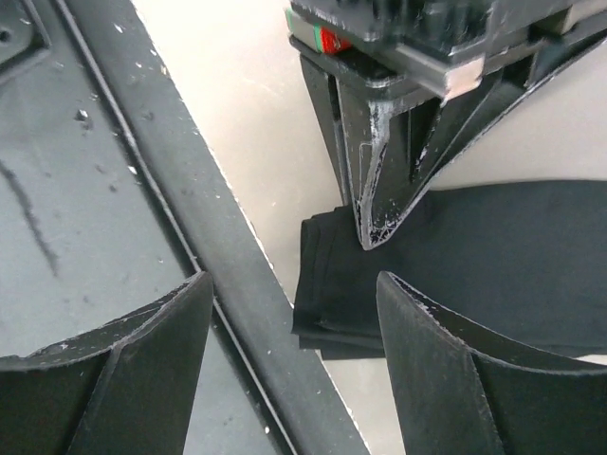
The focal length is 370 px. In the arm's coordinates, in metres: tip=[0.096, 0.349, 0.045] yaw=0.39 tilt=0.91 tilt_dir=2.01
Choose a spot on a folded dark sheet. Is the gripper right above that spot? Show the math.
Folded dark sheet: pixel (493, 256)
Going straight down, the gripper lands at: (299, 274)
Gap right in the image ~ 0.094 m
Gap up in the image ~ 0.009 m
Image right, in the arm's axes = (cos(yaw), sin(yaw)) = (cos(0.39), sin(0.39)) = (0.925, 0.380)
Image up, in the arm's axes = (-sin(yaw), cos(yaw)) = (-0.380, 0.925)
Move = gap right * image right + gap up * image up = 0.094 * (0.925, 0.380) + 0.009 * (-0.380, 0.925) = (0.084, 0.044) m
Goal = tip + move = (0.096, 0.349) + (0.084, 0.044) = (0.180, 0.393) m
Length of the move = sqrt(0.084**2 + 0.044**2) = 0.095 m
Lined up (within 0.02 m)? 0.095 >= 0.02, so no
